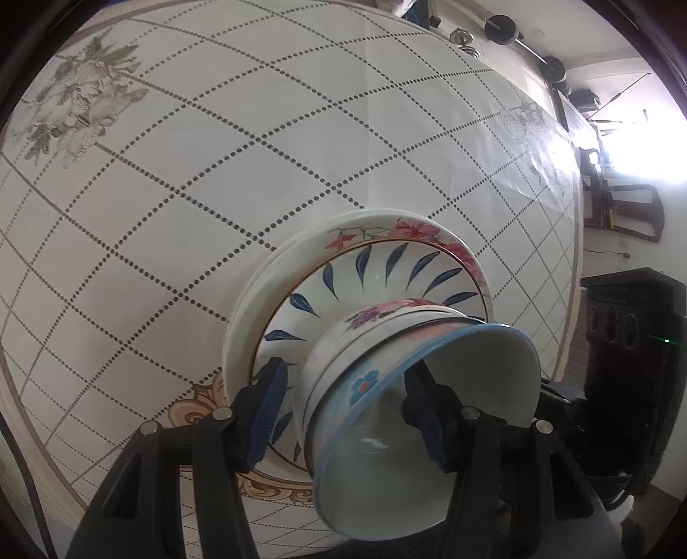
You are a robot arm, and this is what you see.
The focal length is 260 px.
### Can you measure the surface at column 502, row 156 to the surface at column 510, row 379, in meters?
roughly 0.232 m

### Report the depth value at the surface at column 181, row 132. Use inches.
It's 4.9 in away.

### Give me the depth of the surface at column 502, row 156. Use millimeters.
Close to 218 mm.

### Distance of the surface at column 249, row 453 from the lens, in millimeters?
Maybe 65 mm.

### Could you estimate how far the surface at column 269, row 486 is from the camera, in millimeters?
About 199 mm.

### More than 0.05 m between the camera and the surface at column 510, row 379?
yes

